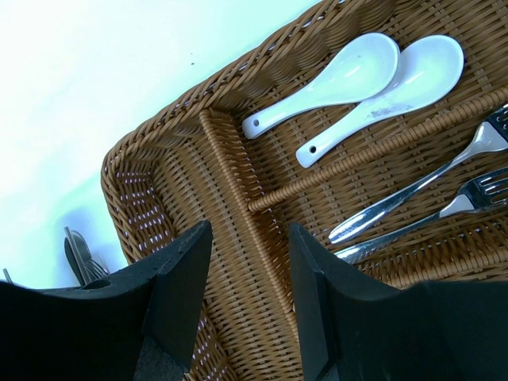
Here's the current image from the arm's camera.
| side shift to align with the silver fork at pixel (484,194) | right by 17 cm |
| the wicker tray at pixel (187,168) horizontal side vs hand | left |
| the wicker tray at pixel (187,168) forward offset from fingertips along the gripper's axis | 14 cm |
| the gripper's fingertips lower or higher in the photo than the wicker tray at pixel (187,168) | lower |
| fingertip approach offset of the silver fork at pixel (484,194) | 6 cm |
